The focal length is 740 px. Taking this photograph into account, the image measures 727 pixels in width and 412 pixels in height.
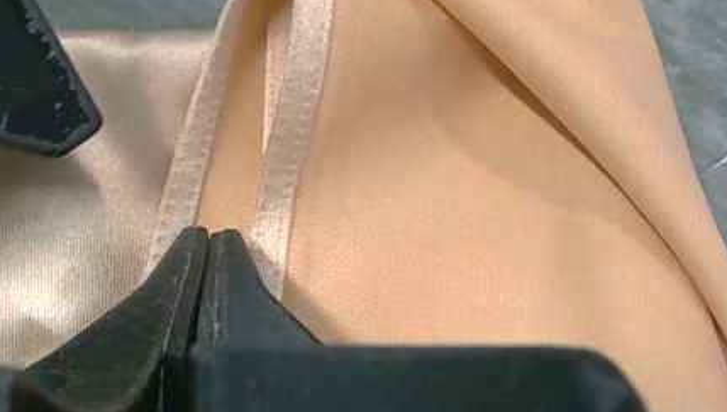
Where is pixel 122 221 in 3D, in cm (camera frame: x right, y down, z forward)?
(-5.1, 0.3, 15.1)

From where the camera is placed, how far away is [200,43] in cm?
17.2

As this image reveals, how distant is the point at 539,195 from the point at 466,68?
3.2 centimetres

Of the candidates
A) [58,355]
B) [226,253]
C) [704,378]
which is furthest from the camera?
[704,378]

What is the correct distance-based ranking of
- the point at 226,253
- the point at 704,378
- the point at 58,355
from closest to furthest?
the point at 58,355
the point at 226,253
the point at 704,378

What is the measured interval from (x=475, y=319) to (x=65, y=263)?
83 millimetres

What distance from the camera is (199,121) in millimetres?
155

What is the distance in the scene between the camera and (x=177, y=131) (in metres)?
0.159

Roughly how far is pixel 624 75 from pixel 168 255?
0.104 meters

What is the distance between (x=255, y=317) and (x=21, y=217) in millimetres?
79

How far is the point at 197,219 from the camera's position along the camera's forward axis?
0.496 ft

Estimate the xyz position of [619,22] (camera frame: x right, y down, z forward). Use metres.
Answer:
(0.057, -0.042, 0.174)

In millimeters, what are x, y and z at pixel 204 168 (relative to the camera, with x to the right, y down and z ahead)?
(-34, -8, 153)

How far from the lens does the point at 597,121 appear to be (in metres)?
0.159

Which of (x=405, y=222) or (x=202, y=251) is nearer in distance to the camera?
(x=202, y=251)

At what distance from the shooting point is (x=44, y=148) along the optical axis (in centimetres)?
12.3

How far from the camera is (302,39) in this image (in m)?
0.150

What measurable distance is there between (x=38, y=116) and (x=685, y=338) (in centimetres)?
12.5

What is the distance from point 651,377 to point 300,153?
7.7 centimetres

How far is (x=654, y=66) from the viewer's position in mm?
172

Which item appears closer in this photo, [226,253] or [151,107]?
[226,253]

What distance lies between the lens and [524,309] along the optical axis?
5.96 inches

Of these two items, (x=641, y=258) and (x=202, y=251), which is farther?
(x=641, y=258)
